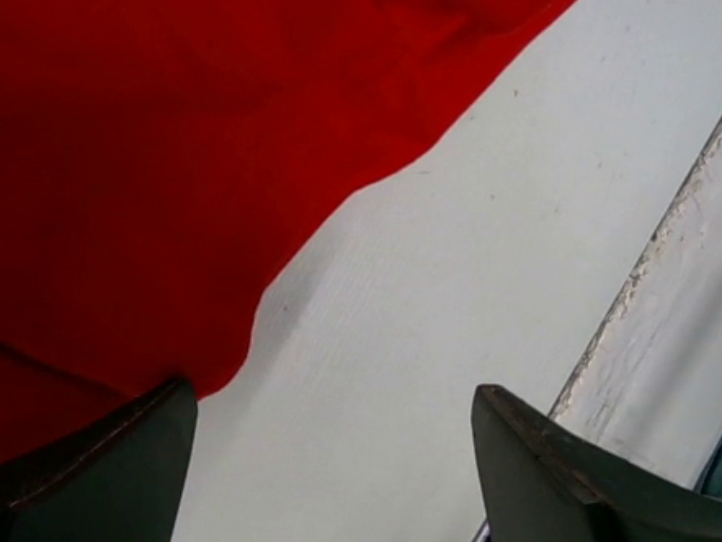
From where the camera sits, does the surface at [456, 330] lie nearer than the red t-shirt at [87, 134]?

No

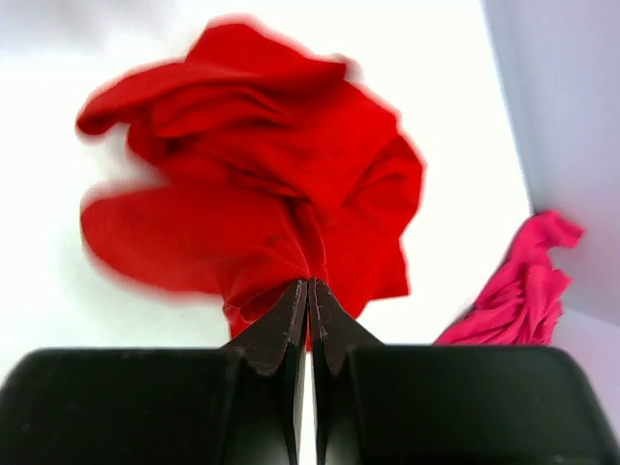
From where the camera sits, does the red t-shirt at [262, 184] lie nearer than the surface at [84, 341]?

Yes

